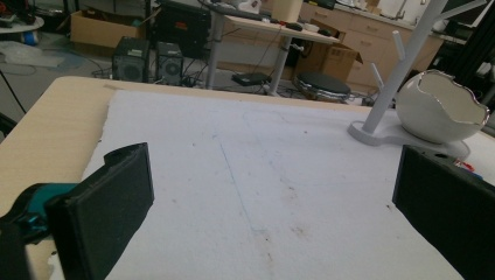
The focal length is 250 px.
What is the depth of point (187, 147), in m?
0.291
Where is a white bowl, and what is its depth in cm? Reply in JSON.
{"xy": [443, 114], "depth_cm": 39.5}
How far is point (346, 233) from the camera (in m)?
0.234
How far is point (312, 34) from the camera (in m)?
1.574
